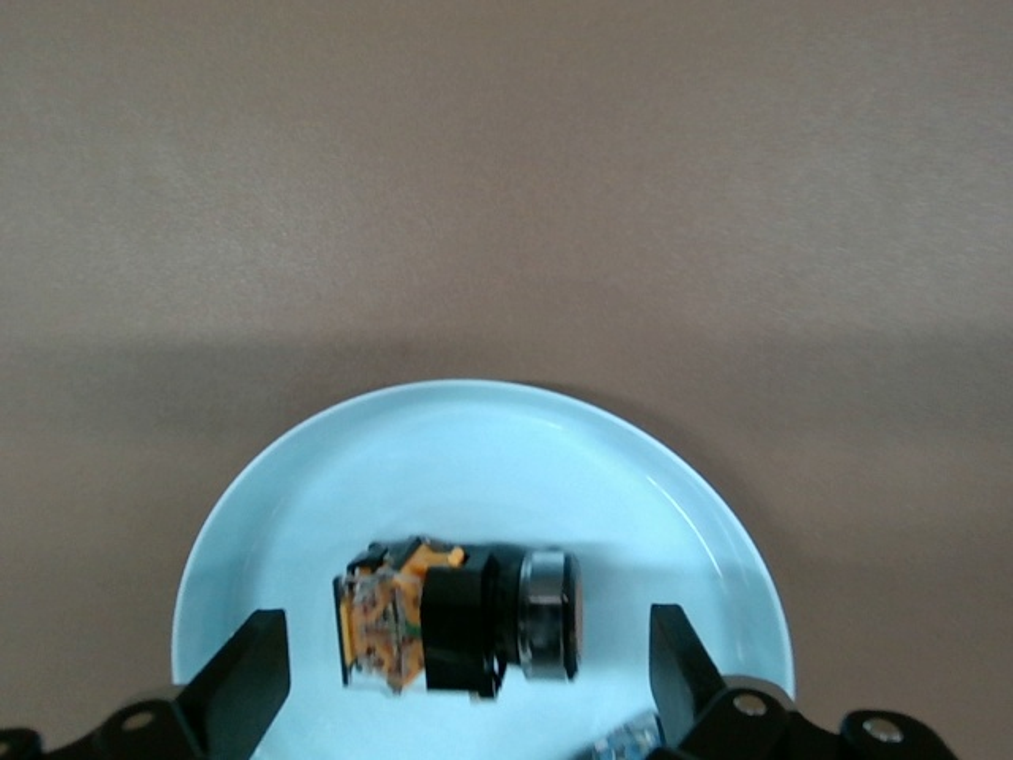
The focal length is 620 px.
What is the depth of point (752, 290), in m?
0.18
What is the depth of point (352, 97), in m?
0.18
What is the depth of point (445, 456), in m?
0.19
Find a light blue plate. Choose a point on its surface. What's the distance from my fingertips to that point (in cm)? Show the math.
Where the fingertips would meet: pixel (472, 618), depth ≈ 16.4 cm
Light blue plate: pixel (459, 459), depth ≈ 19.0 cm
Forward = object depth − fingertip depth = 19.0 − 16.4 = 2.6 cm
Right of the fingertips ≈ -0.6 cm
Down from the fingertips ≈ -4.0 cm
Distance = √(forward² + right² + down²) = √(2.6² + (-0.6)² + (-4.0)²) = 4.8 cm
